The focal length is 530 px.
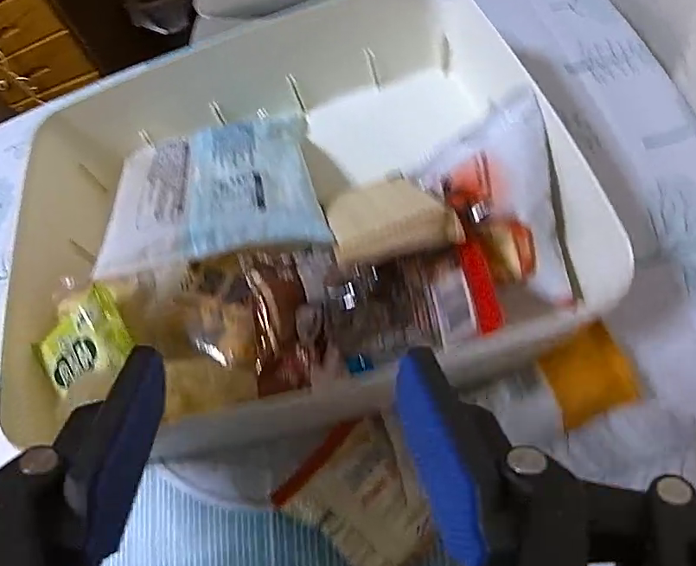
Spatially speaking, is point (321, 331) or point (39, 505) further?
point (321, 331)

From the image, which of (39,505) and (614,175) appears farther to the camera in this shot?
(614,175)

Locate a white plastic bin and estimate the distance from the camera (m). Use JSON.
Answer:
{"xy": [35, 230], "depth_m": 0.301}

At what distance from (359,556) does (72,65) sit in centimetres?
136.4

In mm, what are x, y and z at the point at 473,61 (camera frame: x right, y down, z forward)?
(86, -142, 322)

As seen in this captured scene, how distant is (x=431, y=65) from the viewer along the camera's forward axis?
1.223 feet

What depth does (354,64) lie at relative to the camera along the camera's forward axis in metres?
0.36

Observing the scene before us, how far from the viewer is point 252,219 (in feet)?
0.91

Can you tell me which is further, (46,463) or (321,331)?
(321,331)

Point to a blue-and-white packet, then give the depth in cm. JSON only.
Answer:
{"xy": [234, 178], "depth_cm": 30.7}

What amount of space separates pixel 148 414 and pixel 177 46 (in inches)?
63.99

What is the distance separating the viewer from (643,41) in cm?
36.7

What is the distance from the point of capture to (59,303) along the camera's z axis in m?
0.30

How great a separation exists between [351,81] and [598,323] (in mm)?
242

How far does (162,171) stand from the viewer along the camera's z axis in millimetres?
317

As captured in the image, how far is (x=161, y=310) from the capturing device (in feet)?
0.91

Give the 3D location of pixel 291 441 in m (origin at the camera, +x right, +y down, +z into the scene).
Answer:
(-0.030, 0.089, 0.288)

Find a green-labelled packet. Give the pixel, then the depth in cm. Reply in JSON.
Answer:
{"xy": [83, 343], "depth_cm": 25.1}

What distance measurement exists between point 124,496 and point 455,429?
0.200 ft

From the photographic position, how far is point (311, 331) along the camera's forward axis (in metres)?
0.25

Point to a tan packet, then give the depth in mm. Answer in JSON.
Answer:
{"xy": [365, 498], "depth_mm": 255}
